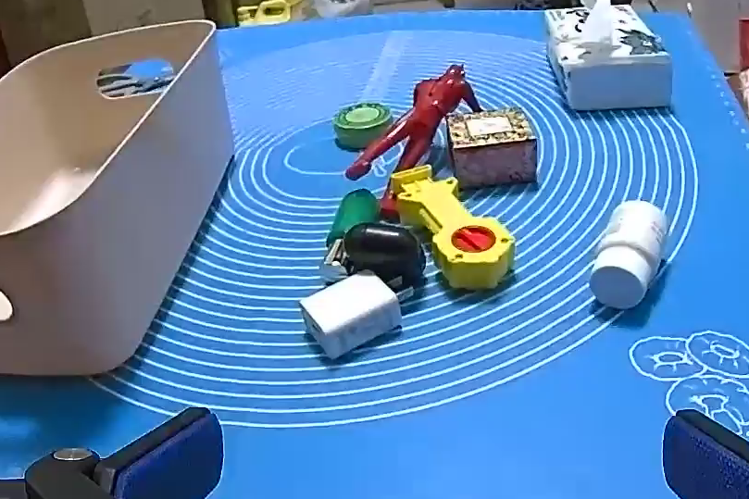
In a left-to-right mirrored copy of this picture, which half holds the patterned box @ [491, 147]: left or right?
Options: right | left
left

With the white bottle @ [630, 252] in the right hand and the beige plastic bin @ [32, 239] in the left, each pinched across its width, which hand has the larger gap between its fingers, left arm or right arm?
Options: left arm | right arm
left arm

Looking at a transparency of this image from the side where it reads correctly, is the white bottle @ [630, 252] to the right or left?
Options: left | right
right

In the sentence 'the beige plastic bin @ [32, 239] is ___ than the patterned box @ [491, 147]', which word makes the sentence true, smaller or bigger?
Options: bigger | smaller
bigger

Measured horizontally, which side edge of the photo is a shorter distance from the white bottle @ [630, 252]: left or right?
Options: right | left
right

